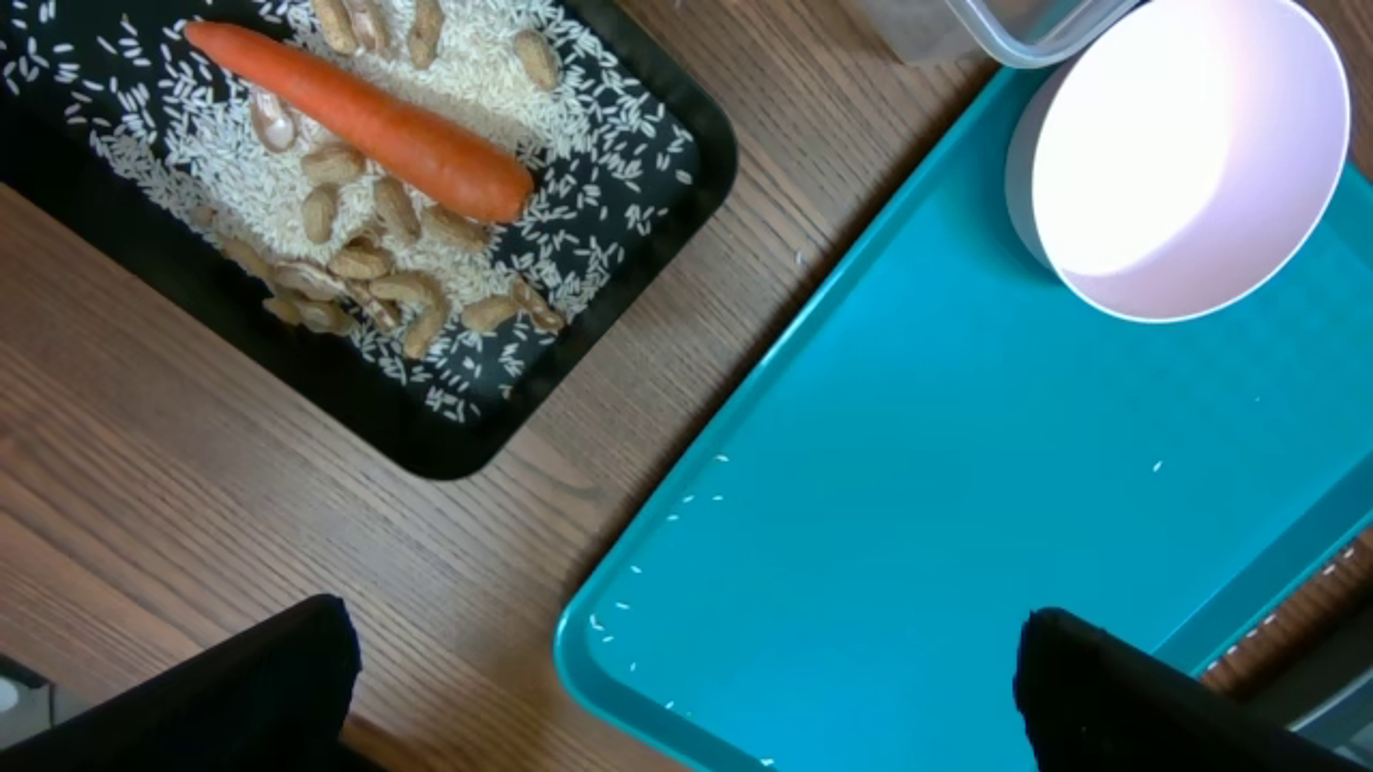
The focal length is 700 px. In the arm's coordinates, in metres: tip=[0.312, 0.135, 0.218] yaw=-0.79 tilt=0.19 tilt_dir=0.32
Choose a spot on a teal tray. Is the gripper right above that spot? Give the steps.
Teal tray: at (990, 453)
Spot straight below the gripper: (645, 319)
Offset right in the picture: about 0.166 m
Offset up in the picture: about -0.066 m
Picture right, in the arm's axes = (cos(yaw), sin(yaw)) = (cos(-0.79), sin(-0.79)) = (0.704, -0.710)
Picture up, in the arm's axes = (-sin(yaw), cos(yaw)) = (0.710, 0.704)
Move = offset right * picture right + offset up * picture up = 0.166 * (0.704, -0.710) + (-0.066) * (0.710, 0.704) = (0.070, -0.164) m
New position = tip + move = (0.312, 0.135) + (0.070, -0.164) = (0.382, -0.029) m
Length of the move = sqrt(0.070^2 + (-0.164)^2) = 0.178 m
Lined up (within 0.02 m)? 0.178 >= 0.02, so no
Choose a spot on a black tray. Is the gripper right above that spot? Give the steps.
Black tray: at (54, 172)
Spot straight below the gripper: (645, 319)
Offset right in the picture: about -0.223 m
Offset up in the picture: about 0.060 m
Picture right, in the arm's axes = (cos(yaw), sin(yaw)) = (cos(-0.79), sin(-0.79)) = (0.704, -0.710)
Picture up, in the arm's axes = (-sin(yaw), cos(yaw)) = (0.710, 0.704)
Move = offset right * picture right + offset up * picture up = -0.223 * (0.704, -0.710) + 0.060 * (0.710, 0.704) = (-0.114, 0.201) m
New position = tip + move = (0.312, 0.135) + (-0.114, 0.201) = (0.198, 0.336) m
Length of the move = sqrt((-0.114)^2 + 0.201^2) = 0.231 m
Lined up (within 0.02 m)? 0.231 >= 0.02, so no
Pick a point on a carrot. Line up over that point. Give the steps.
Carrot: at (475, 179)
Spot straight below the gripper: (645, 319)
Offset right in the picture: about -0.064 m
Offset up in the picture: about 0.059 m
Picture right, in the arm's axes = (cos(yaw), sin(yaw)) = (cos(-0.79), sin(-0.79)) = (0.704, -0.710)
Picture up, in the arm's axes = (-sin(yaw), cos(yaw)) = (0.710, 0.704)
Move = offset right * picture right + offset up * picture up = -0.064 * (0.704, -0.710) + 0.059 * (0.710, 0.704) = (-0.003, 0.087) m
New position = tip + move = (0.312, 0.135) + (-0.003, 0.087) = (0.309, 0.222) m
Length of the move = sqrt((-0.003)^2 + 0.087^2) = 0.087 m
Lined up to begin with (within 0.02 m)? 0.087 >= 0.02, so no
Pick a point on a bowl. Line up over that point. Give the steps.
Bowl: at (1180, 142)
Spot straight below the gripper: (645, 319)
Offset right in the picture: about 0.222 m
Offset up in the picture: about 0.078 m
Picture right, in the arm's axes = (cos(yaw), sin(yaw)) = (cos(-0.79), sin(-0.79)) = (0.704, -0.710)
Picture up, in the arm's axes = (-sin(yaw), cos(yaw)) = (0.710, 0.704)
Move = offset right * picture right + offset up * picture up = 0.222 * (0.704, -0.710) + 0.078 * (0.710, 0.704) = (0.212, -0.103) m
New position = tip + move = (0.312, 0.135) + (0.212, -0.103) = (0.524, 0.032) m
Length of the move = sqrt(0.212^2 + (-0.103)^2) = 0.236 m
Lined up to begin with (within 0.02 m)? 0.236 >= 0.02, so no
